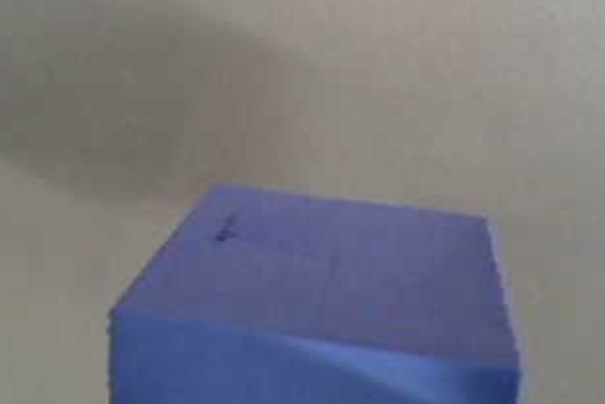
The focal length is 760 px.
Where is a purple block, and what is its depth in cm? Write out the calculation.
Position in the image: (314, 371)
Endpoints: (112, 394), (515, 394)
Apparent size = 515 − 112 = 403 px
Real size ≈ 5.8 cm
Distance = focal length × real size ÷ apparent size = 760 × 5.8 ÷ 403 = 10.9 cm
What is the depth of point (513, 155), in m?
0.264
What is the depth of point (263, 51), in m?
0.253
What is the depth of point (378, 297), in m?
0.118
